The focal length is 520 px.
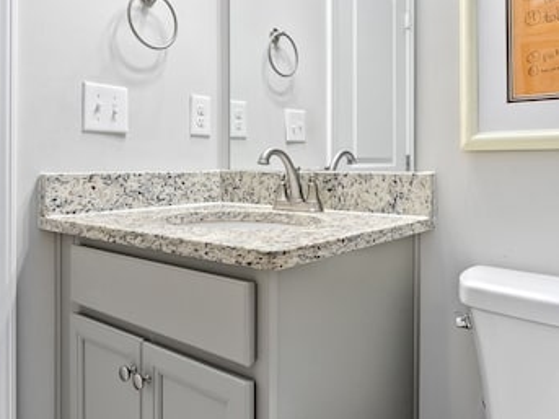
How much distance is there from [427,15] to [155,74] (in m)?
0.71

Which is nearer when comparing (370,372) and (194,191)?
(370,372)

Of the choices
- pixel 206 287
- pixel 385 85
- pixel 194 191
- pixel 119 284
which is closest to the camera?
pixel 206 287

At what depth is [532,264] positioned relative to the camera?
1.07 meters

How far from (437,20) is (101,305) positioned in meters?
0.96

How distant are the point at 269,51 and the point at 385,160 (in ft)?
1.67

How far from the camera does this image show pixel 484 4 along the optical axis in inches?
42.7

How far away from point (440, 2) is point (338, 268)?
662 mm

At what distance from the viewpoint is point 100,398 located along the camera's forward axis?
3.68 feet

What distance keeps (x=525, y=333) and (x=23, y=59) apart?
116cm

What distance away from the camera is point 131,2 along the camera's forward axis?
1.30 meters

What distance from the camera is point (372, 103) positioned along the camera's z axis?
127 cm

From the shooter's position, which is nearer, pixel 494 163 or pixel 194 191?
pixel 494 163

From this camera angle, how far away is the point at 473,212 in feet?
3.73

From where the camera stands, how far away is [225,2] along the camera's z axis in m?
1.55

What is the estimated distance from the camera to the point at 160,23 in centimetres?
139

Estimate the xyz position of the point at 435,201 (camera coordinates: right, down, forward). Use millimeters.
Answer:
(358, -21, 1184)

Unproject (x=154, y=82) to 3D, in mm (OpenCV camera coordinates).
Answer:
(-339, -345, 1380)

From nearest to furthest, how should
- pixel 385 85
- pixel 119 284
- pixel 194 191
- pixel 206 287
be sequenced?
pixel 206 287 < pixel 119 284 < pixel 385 85 < pixel 194 191

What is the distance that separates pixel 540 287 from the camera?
3.07ft

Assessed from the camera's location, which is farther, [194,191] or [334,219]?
[194,191]

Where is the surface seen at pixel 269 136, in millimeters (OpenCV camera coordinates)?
(-28, -215, 1493)

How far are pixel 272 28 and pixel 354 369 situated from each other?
97cm
